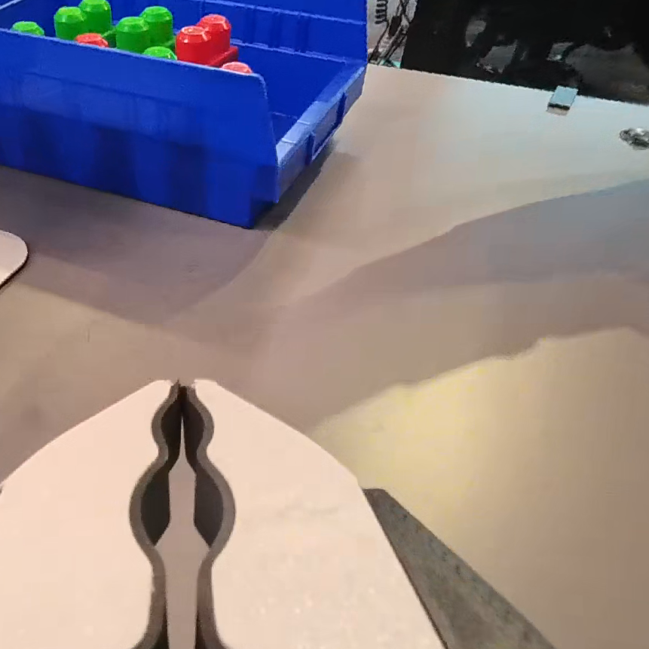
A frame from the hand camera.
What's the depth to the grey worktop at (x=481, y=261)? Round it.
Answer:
0.45 m
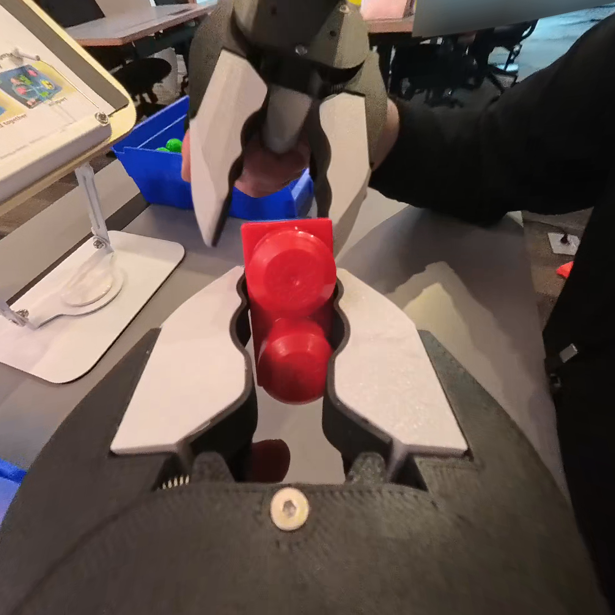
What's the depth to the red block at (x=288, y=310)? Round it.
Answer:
0.09 m
